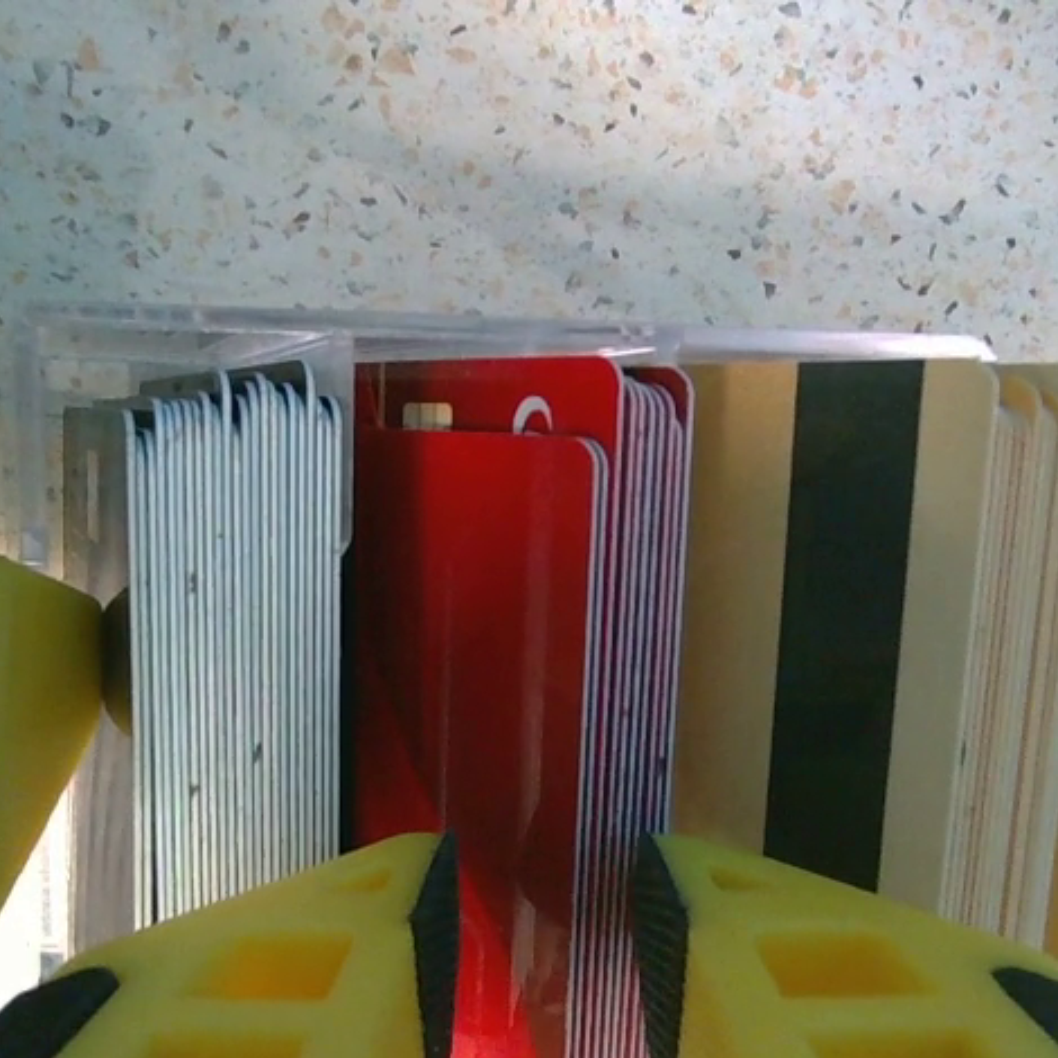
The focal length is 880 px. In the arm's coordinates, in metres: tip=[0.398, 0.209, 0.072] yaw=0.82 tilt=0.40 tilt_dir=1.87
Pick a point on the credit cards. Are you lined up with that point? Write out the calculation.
Credit cards: pixel (239, 629)
Spot straight below the gripper: (547, 876)
Error right in the picture ≈ -0.030 m
Error up in the picture ≈ 0.028 m
Picture right, in the arm's axes = (cos(yaw), sin(yaw)) = (cos(0.82), sin(0.82)) = (0.682, 0.731)
Picture up, in the arm's axes = (-sin(yaw), cos(yaw)) = (-0.731, 0.682)
Move = error right × picture right + error up × picture up = -0.030 × (0.682, 0.731) + 0.028 × (-0.731, 0.682) = (-0.041, -0.003) m
Goal = tip + move = (0.398, 0.209) + (-0.041, -0.003) = (0.357, 0.206) m
Length of the move = √((-0.041)² + (-0.003)²) = 0.041 m
Lined up (within 0.02 m)? 0.041 ≥ 0.02, so no
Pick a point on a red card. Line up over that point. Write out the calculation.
Red card: pixel (489, 678)
Spot straight below the gripper: (547, 876)
Error right in the picture ≈ -0.005 m
Error up in the picture ≈ 0.021 m
Picture right, in the arm's axes = (cos(yaw), sin(yaw)) = (cos(0.82), sin(0.82)) = (0.682, 0.731)
Picture up, in the arm's axes = (-sin(yaw), cos(yaw)) = (-0.731, 0.682)
Move = error right × picture right + error up × picture up = -0.005 × (0.682, 0.731) + 0.021 × (-0.731, 0.682) = (-0.019, 0.011) m
Goal = tip + move = (0.398, 0.209) + (-0.019, 0.011) = (0.379, 0.220) m
Length of the move = √((-0.019)² + 0.011²) = 0.022 m
Lined up before moving (within 0.02 m)? 0.022 ≥ 0.02, so no
